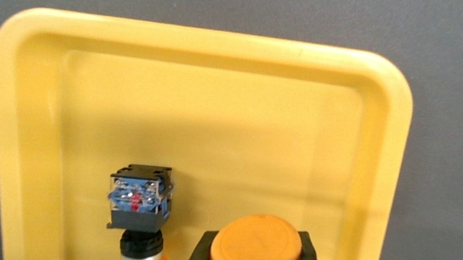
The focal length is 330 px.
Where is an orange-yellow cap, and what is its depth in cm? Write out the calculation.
Pixel: (256, 251)
Edge pixels: (210, 250), (300, 250)
Apparent size = 300 − 210 = 90 px
Physical size ≈ 3.7 cm
Depth = focal length × physical size ÷ apparent size = 330 × 3.7 ÷ 90 = 13.6 cm
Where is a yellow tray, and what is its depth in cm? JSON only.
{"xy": [286, 129], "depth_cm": 23.7}
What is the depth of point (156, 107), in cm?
23.5
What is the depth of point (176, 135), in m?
0.240
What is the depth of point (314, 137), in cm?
23.8
